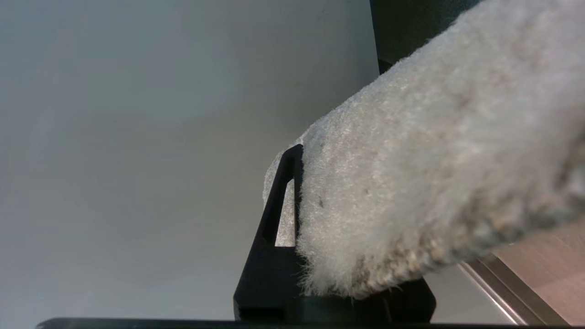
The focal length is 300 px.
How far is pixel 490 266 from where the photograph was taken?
61.6 cm

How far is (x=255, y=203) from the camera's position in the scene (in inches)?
11.36
